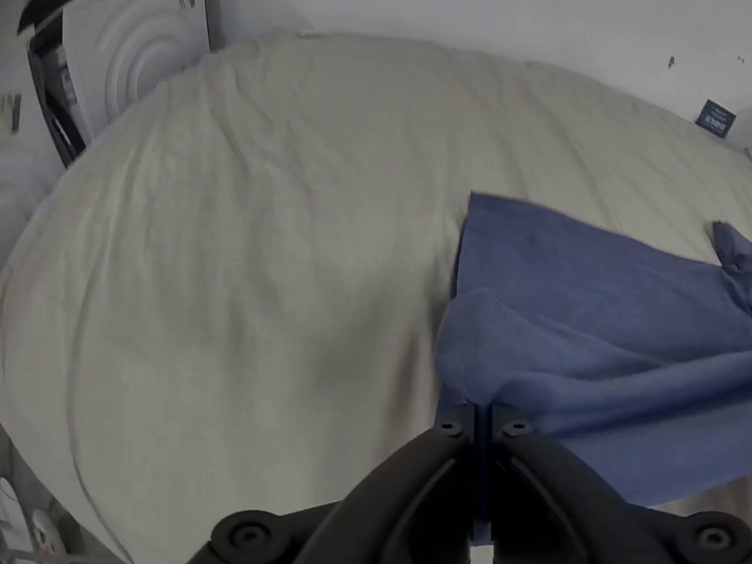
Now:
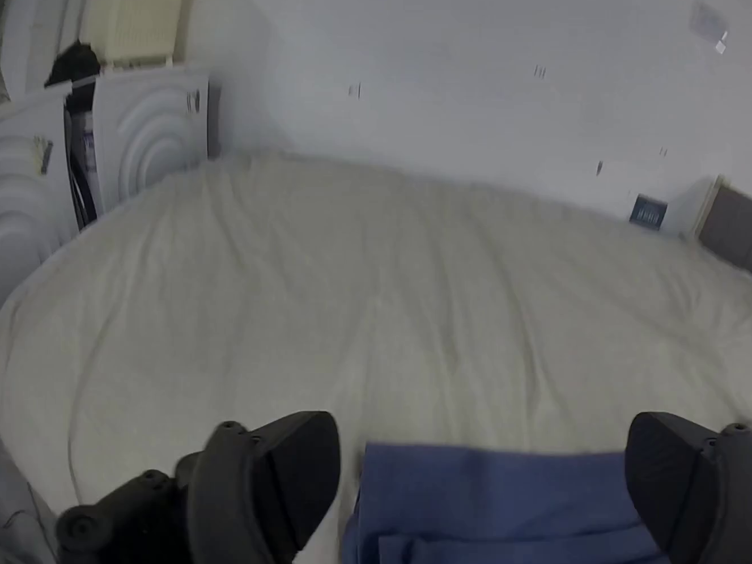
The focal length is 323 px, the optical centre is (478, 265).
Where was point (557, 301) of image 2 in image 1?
[646, 219]
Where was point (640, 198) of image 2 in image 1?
[709, 103]
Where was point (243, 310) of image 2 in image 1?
[252, 242]
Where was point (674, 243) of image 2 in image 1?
[742, 159]
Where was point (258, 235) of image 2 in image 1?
[269, 133]
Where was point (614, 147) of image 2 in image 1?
[689, 41]
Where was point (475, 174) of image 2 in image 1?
[529, 51]
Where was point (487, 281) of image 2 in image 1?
[567, 187]
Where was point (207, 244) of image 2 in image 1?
[204, 155]
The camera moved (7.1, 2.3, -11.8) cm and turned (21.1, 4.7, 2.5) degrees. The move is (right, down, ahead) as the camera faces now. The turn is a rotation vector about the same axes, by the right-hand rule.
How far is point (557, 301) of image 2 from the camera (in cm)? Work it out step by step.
Same point in image 1: (646, 219)
Lens distortion: too large to triangulate
Estimated depth ≈ 57.2 cm
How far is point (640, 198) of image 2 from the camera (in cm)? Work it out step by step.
Same point in image 1: (709, 103)
Lens distortion: too large to triangulate
Estimated depth ≈ 128.1 cm
